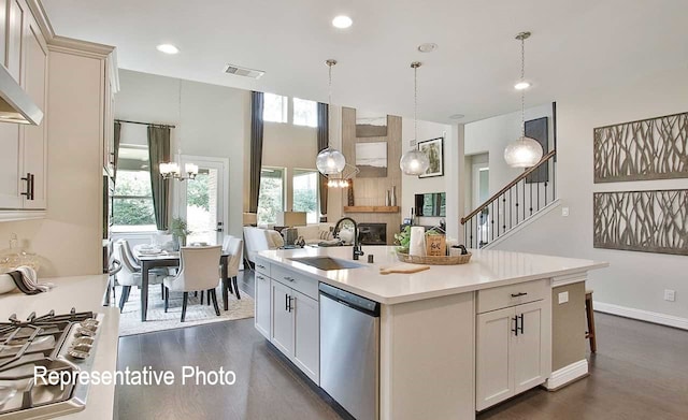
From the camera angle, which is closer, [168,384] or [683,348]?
[168,384]

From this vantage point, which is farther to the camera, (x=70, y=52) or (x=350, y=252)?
(x=350, y=252)

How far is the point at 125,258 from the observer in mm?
4434

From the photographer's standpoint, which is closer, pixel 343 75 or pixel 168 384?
pixel 168 384

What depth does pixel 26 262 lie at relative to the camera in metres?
2.11

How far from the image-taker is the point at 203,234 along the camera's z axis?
25.1 ft

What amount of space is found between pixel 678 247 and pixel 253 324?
472 cm

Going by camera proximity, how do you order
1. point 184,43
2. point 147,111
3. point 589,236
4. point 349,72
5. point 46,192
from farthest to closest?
point 147,111 > point 589,236 > point 349,72 > point 184,43 > point 46,192

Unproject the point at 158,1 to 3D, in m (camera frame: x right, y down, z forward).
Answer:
(-1.31, -1.47, 2.58)

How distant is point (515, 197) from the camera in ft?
22.2

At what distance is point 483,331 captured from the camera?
220cm

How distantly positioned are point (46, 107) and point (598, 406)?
3907 millimetres

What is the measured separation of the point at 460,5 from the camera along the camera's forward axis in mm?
2631

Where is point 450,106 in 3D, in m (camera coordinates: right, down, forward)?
(1.48, -1.42, 5.05)

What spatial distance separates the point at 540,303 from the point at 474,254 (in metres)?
0.97

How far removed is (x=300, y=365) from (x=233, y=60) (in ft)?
9.37

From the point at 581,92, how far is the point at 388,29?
303 centimetres

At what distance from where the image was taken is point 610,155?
453 centimetres

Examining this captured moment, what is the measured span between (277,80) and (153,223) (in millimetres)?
4618

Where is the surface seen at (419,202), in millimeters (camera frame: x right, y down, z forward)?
(1882, -187, 9102)

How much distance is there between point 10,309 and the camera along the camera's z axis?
1.62 metres

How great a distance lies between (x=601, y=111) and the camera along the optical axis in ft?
15.2

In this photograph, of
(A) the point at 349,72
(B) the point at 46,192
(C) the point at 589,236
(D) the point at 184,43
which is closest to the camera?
(B) the point at 46,192
